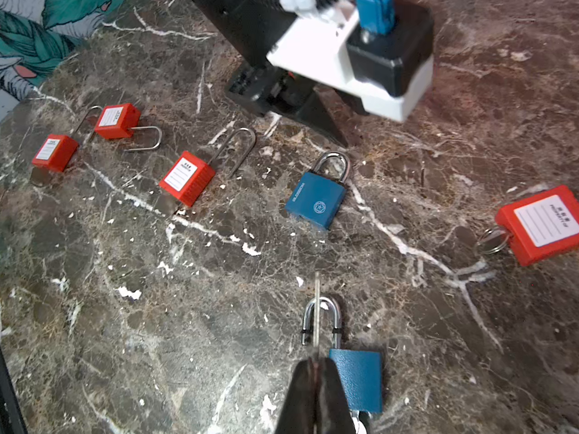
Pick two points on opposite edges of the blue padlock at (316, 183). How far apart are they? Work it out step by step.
Real size ≈ 4.3 cm
Opposite edges: (302, 176), (343, 197)
Size in pixels = √((343 - 302)² + (197 - 176)²) = 46 px
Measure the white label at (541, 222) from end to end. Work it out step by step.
Real size ≈ 3.0 cm
Opposite edges: (525, 229), (569, 212)
Size in pixels = √((569 - 525)² + (229 - 212)²) = 47 px
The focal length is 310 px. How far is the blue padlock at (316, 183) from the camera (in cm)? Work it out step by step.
Depth = focal length · real size / size in pixels = 310 · 4.3 / 46 = 29.0 cm
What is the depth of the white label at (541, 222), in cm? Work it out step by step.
Depth = focal length · real size / size in pixels = 310 · 3.0 / 47 = 19.8 cm
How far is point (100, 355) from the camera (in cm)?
29.1
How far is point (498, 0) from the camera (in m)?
0.320
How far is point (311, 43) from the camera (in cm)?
16.9
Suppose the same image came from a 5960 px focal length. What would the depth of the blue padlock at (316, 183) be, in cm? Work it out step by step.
Depth = focal length · real size / size in pixels = 5960 · 4.3 / 46 = 557.1 cm
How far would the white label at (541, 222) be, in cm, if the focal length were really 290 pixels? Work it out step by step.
Depth = focal length · real size / size in pixels = 290 · 3.0 / 47 = 18.5 cm
